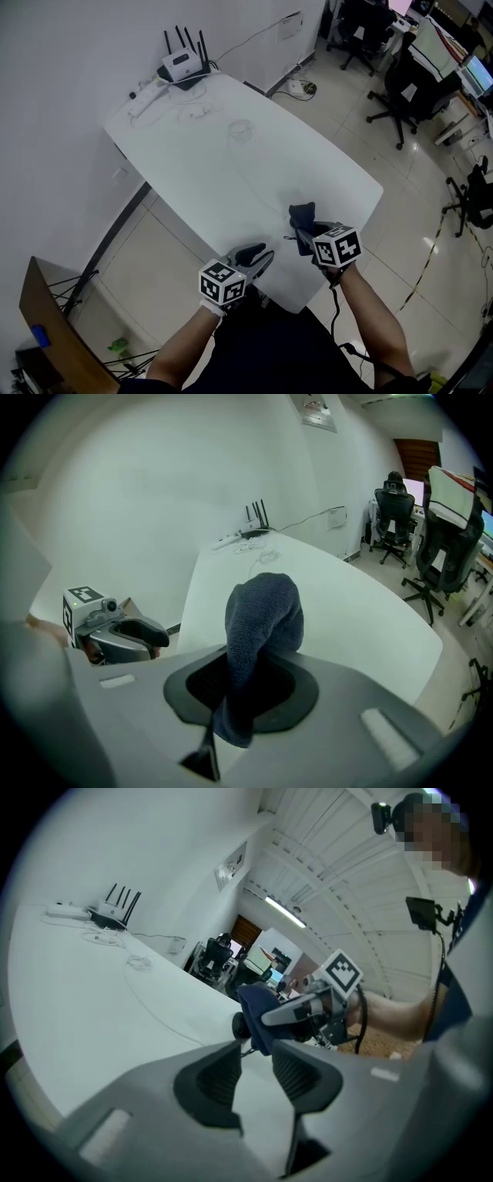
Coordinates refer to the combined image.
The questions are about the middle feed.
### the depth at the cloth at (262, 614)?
8.6 centimeters.

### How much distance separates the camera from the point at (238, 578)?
45.5 centimeters.

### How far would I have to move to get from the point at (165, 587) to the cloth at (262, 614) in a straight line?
124.6 centimeters.

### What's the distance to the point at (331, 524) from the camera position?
89.9 centimeters.

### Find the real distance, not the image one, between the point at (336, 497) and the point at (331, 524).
27.5 centimeters.

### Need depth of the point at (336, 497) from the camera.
76.3 centimeters.

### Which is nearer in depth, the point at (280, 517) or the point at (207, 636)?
The point at (207, 636).

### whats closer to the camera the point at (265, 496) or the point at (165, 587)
The point at (265, 496).

